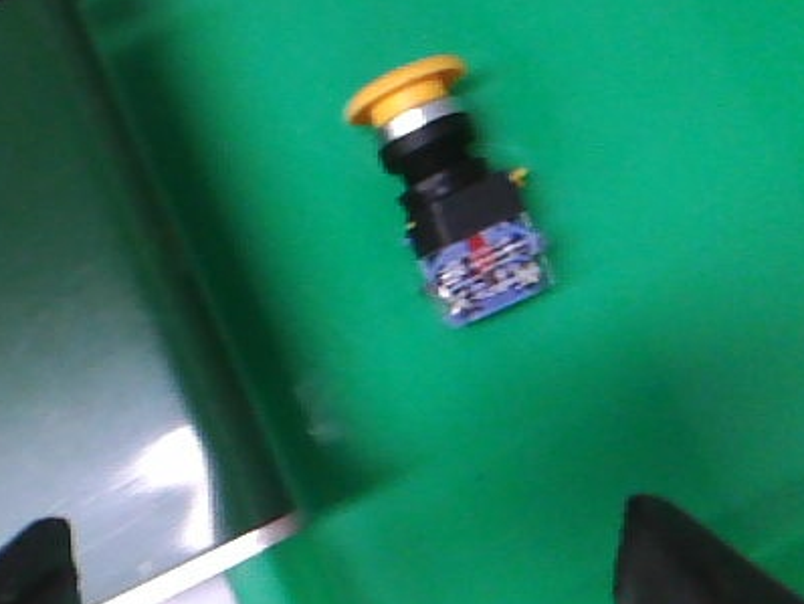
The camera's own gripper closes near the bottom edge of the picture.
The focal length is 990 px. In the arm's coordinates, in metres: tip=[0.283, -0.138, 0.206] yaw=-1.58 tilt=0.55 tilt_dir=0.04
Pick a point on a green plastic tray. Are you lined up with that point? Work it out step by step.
Green plastic tray: at (730, 51)
Where the gripper would land: (379, 533)
Gap right in the picture ≈ 0.118 m
Gap up in the picture ≈ 0.149 m
Picture right, in the arm's axes = (cos(yaw), sin(yaw)) = (cos(-1.58), sin(-1.58)) = (-0.009, -1.000)
Picture up, in the arm's axes = (-sin(yaw), cos(yaw)) = (1.000, -0.009)
Move = gap right × picture right + gap up × picture up = 0.118 × (-0.009, -1.000) + 0.149 × (1.000, -0.009) = (0.148, -0.119) m
Target = tip + move = (0.283, -0.138) + (0.148, -0.119) = (0.431, -0.257) m
Length of the move = √(0.148² + (-0.119)²) = 0.190 m
Lined up (within 0.02 m)? 0.190 ≥ 0.02, so no
